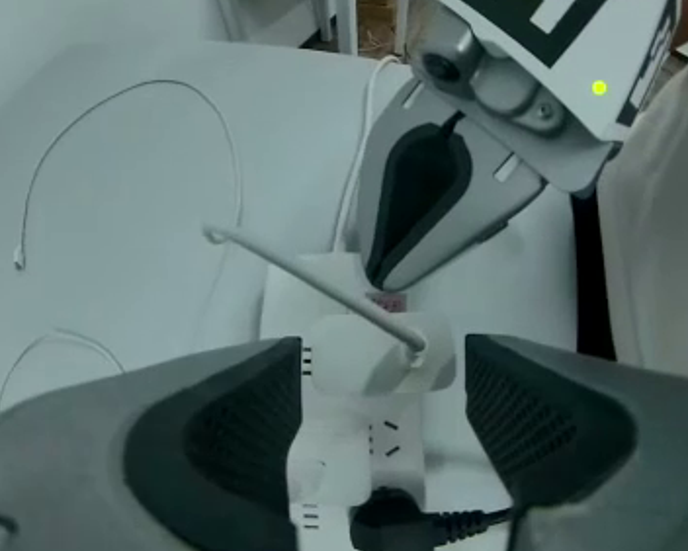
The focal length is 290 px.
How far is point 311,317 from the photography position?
0.184 m

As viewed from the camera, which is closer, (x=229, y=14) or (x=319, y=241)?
(x=319, y=241)

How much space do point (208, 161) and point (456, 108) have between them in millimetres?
246

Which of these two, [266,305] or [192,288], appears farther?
[192,288]

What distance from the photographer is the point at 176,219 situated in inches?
9.90

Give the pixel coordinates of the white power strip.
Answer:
[339, 487]

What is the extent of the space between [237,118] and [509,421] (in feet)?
1.102

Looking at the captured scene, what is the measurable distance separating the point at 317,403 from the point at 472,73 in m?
0.179

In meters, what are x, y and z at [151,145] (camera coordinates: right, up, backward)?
(-0.220, 0.131, -0.284)

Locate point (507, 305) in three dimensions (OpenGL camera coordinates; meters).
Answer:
(0.118, -0.027, -0.201)

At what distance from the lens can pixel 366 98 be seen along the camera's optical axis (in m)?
0.274

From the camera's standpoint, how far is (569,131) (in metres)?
0.081

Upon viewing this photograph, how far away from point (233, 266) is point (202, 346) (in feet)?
0.212

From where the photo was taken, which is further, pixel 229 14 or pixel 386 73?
pixel 229 14

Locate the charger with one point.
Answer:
(350, 352)

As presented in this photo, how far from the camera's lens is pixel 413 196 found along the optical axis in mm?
157

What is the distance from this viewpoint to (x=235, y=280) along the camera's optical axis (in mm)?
231

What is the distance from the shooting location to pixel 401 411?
163 mm

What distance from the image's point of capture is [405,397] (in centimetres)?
16.5
